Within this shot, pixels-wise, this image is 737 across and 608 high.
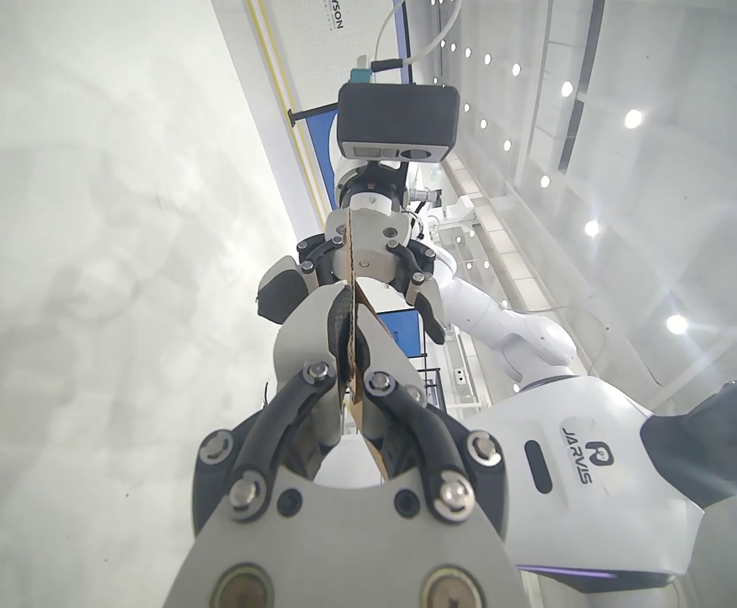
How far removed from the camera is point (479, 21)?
4647 mm

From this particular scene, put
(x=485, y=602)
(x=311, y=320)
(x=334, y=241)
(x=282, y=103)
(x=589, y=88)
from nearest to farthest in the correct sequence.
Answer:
(x=485, y=602)
(x=311, y=320)
(x=334, y=241)
(x=282, y=103)
(x=589, y=88)

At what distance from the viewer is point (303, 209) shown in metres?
2.729

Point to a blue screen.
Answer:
(406, 335)

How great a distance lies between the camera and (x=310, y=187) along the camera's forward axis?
119.62 inches

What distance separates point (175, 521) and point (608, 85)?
5302mm

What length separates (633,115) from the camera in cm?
289.0

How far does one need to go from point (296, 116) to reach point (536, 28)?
4146 mm

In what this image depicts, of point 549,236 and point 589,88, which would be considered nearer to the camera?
point 589,88

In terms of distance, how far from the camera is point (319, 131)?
2.719 m

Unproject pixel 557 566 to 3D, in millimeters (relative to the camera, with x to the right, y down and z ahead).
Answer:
(268, 337, 325)

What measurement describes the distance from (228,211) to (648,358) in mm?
5035

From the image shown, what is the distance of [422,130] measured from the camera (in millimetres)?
143

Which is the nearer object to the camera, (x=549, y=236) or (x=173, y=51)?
(x=173, y=51)

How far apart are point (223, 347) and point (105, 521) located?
0.669ft

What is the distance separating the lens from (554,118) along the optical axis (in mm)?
3996

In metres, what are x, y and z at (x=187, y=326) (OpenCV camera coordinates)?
(-0.178, 0.019, 0.294)

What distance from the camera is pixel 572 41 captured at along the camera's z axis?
3.288 meters
